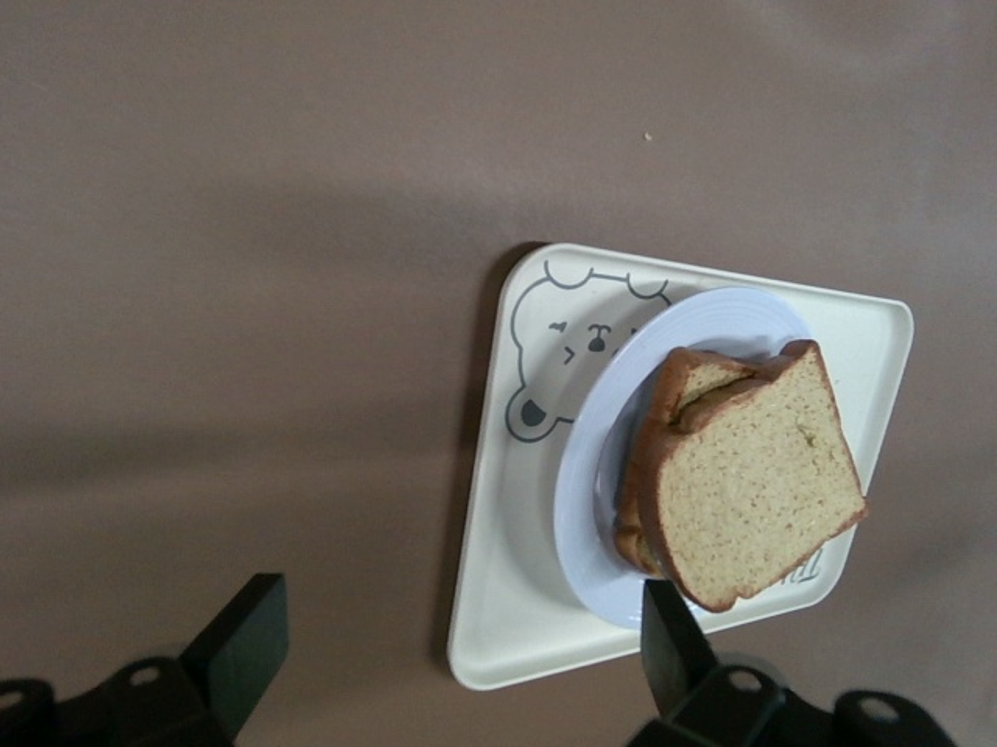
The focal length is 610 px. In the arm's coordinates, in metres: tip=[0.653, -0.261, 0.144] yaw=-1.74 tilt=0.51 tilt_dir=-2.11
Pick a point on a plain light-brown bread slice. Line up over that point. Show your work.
Plain light-brown bread slice: at (750, 481)
Going straight down, the gripper lands at: (338, 440)
Gap right in the image ≈ 0.200 m
Gap up in the image ≈ -0.039 m
Image right, in the arm's axes = (cos(yaw), sin(yaw)) = (cos(-1.74), sin(-1.74)) = (-0.168, -0.986)
Image up, in the arm's axes = (-sin(yaw), cos(yaw)) = (0.986, -0.168)
Move = gap right × image right + gap up × image up = 0.200 × (-0.168, -0.986) + (-0.039) × (0.986, -0.168) = (-0.072, -0.191) m
Target = tip + move = (0.653, -0.261) + (-0.072, -0.191) = (0.581, -0.452) m
Distance to move = √((-0.072)² + (-0.191)²) = 0.204 m
Lined up before the move (within 0.02 m)? 0.204 ≥ 0.02, so no
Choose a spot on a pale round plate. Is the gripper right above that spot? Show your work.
Pale round plate: at (745, 322)
Going straight down, the gripper lands at: (338, 440)
Gap right in the image ≈ 0.233 m
Gap up in the image ≈ 0.040 m
Image right, in the arm's axes = (cos(yaw), sin(yaw)) = (cos(-1.74), sin(-1.74)) = (-0.168, -0.986)
Image up, in the arm's axes = (-sin(yaw), cos(yaw)) = (0.986, -0.168)
Move = gap right × image right + gap up × image up = 0.233 × (-0.168, -0.986) + 0.040 × (0.986, -0.168) = (0.000, -0.236) m
Target = tip + move = (0.653, -0.261) + (0.000, -0.236) = (0.653, -0.497) m
Distance to move = √(0.000² + (-0.236)²) = 0.236 m
Lined up (within 0.02 m)? 0.236 ≥ 0.02, so no
